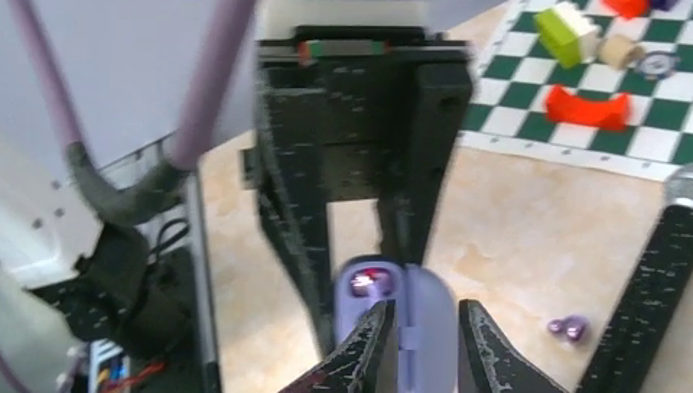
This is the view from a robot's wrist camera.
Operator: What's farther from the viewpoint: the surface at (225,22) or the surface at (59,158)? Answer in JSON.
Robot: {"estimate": "surface at (59,158)"}
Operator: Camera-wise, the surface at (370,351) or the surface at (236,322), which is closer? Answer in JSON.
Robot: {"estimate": "surface at (370,351)"}
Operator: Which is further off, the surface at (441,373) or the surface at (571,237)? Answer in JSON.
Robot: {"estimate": "surface at (571,237)"}
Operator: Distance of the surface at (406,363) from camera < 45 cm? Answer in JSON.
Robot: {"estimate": true}
